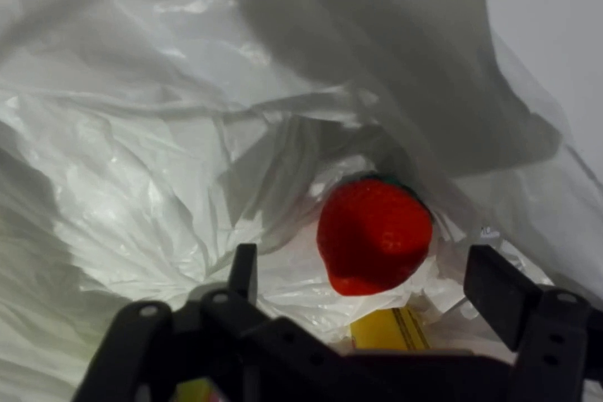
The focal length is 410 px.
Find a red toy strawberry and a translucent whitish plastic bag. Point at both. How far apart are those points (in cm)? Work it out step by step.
Red toy strawberry: at (375, 228), depth ≈ 15.3 cm
Translucent whitish plastic bag: at (137, 147), depth ≈ 15.9 cm
Offset in the image plane ≈ 9.7 cm
Depth offset = 15.9 − 15.3 = 0.6 cm
Straight-line distance = √(offset in the image plane² + depth offset²) = √(9.7² + 0.6²) = 9.7 cm
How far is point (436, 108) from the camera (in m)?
0.15
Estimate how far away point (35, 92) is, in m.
0.14
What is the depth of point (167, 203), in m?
0.17
